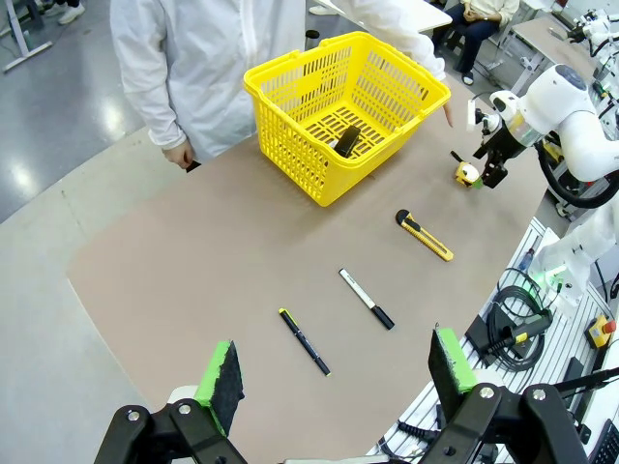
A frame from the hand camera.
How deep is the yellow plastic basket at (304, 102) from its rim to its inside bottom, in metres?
0.183
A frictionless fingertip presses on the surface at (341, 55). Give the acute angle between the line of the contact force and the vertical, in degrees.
84
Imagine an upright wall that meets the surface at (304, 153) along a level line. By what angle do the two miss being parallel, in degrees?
8
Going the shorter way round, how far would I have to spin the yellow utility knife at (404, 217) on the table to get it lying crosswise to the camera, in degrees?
43
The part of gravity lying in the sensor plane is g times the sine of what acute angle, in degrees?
30
